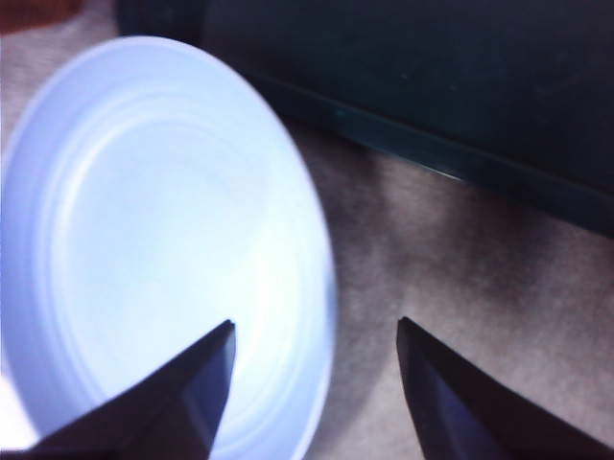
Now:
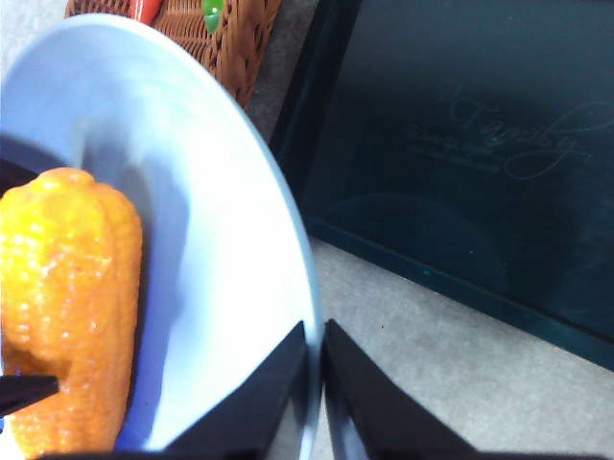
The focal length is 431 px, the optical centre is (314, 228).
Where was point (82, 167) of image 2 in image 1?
out of view
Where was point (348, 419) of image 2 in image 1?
on the gripper
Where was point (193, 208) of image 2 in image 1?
out of view
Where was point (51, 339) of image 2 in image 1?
out of view
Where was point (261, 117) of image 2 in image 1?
out of view
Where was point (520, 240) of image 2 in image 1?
[468, 58]
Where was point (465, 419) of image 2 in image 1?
[385, 310]
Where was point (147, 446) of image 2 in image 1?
out of view
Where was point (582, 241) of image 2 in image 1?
[555, 50]
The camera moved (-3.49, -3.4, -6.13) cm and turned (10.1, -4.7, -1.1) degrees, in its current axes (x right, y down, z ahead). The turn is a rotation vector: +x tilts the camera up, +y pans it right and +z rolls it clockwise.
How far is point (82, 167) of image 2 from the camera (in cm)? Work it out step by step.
In image 1: out of view, so can't triangulate
Estimated depth ≈ 17.9 cm
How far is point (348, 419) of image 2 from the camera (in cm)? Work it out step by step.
In image 1: it moves with the camera, so can't triangulate
Estimated depth ≈ 8.0 cm
